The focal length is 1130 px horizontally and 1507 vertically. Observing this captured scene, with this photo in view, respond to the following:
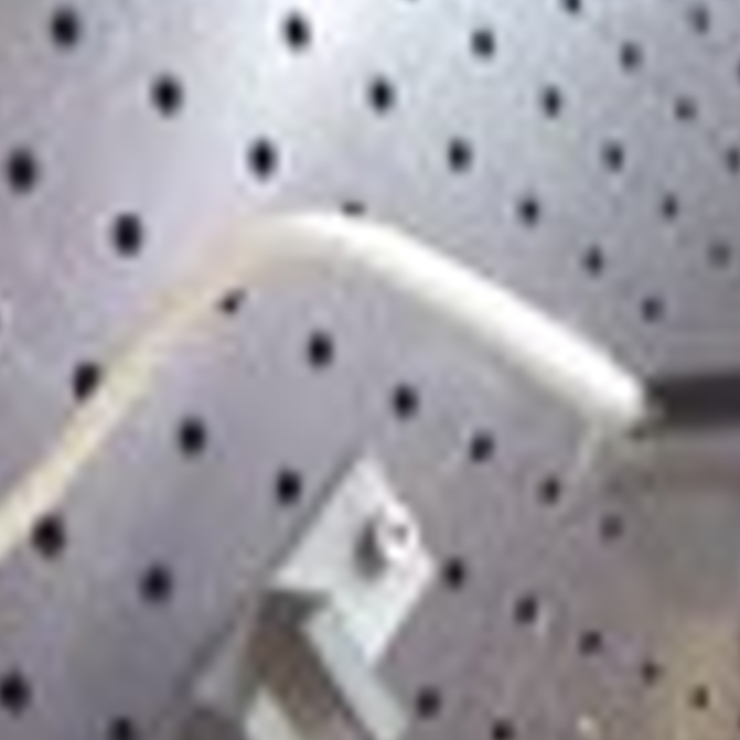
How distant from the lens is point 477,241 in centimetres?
27.9

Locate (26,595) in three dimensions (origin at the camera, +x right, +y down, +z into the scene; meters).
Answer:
(-0.068, 0.033, 0.215)

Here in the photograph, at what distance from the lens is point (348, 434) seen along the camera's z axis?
25.7cm

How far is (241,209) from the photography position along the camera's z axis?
244 mm

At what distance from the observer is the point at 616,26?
309 millimetres

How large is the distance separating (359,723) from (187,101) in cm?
10.4

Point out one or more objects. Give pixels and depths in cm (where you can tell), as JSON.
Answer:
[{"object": "cable", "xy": [262, 262]}, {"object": "clip", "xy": [284, 702], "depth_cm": 23.4}]

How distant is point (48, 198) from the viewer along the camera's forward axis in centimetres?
22.0

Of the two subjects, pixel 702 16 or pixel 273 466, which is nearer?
pixel 273 466

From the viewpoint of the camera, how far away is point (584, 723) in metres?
0.295

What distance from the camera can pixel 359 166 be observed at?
26.1 cm

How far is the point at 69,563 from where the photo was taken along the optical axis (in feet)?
0.721

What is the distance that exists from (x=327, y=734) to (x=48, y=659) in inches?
2.67

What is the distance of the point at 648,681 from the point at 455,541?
7.9 cm

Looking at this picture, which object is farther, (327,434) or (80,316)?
(327,434)

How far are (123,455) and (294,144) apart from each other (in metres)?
0.066

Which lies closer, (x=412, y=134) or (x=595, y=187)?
(x=412, y=134)

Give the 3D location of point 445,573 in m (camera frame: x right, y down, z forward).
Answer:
(0.019, 0.039, 0.284)
